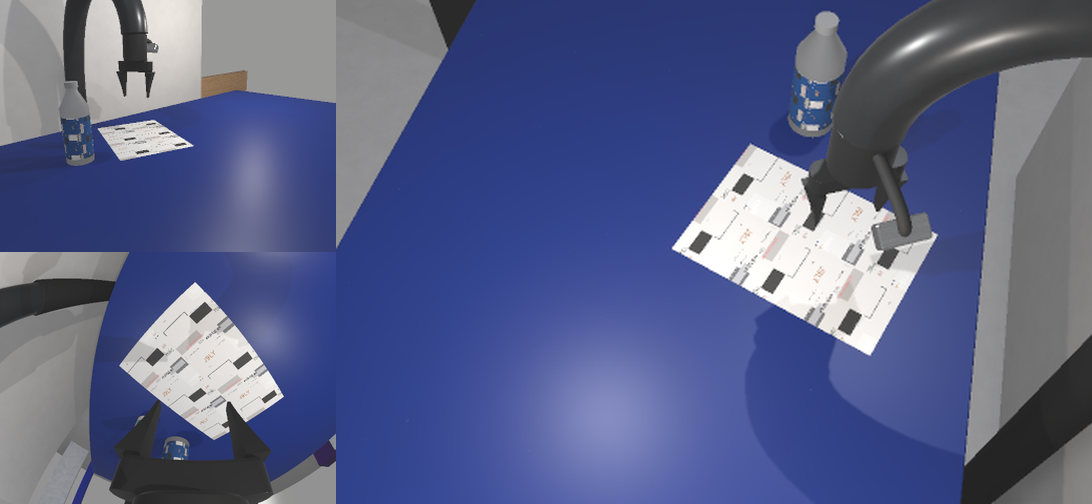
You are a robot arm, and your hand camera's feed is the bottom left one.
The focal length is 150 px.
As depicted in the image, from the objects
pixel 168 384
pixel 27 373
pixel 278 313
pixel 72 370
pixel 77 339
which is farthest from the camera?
pixel 72 370

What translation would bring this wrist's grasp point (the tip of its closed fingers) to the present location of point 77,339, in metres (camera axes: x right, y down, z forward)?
(-0.451, -0.205, 0.426)

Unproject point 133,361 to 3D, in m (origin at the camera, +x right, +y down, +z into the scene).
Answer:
(-0.068, -0.032, 0.285)

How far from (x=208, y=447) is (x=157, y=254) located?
461 mm

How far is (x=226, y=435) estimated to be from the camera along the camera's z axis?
346 mm

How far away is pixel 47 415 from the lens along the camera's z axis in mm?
551

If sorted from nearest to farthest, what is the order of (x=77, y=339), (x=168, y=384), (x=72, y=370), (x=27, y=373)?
(x=168, y=384), (x=27, y=373), (x=77, y=339), (x=72, y=370)

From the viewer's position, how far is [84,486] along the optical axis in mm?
1149

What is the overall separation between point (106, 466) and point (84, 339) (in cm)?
61.5

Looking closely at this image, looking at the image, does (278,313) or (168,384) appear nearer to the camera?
(278,313)

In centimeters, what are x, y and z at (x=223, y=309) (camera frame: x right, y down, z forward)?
(8.4, -10.9, 20.9)

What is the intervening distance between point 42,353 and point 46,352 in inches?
0.89

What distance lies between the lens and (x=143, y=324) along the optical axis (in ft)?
0.809

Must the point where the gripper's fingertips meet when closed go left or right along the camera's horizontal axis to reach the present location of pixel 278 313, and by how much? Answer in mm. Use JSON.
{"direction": "right", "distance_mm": 155}

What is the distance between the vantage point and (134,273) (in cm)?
20.3

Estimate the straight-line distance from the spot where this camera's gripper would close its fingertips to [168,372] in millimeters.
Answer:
127

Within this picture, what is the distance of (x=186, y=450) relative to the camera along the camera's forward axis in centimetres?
34.9

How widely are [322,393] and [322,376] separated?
0.060 metres

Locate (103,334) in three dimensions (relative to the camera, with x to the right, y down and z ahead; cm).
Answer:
(-12.9, -8.3, 26.9)

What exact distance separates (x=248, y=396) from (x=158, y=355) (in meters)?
0.199

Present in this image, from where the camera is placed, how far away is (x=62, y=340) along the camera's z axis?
49.1 centimetres

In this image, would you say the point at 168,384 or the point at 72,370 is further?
the point at 72,370

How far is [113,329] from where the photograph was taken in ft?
0.852

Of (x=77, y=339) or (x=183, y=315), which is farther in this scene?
(x=77, y=339)

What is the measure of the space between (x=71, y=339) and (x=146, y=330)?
493 millimetres

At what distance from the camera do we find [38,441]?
0.491 m
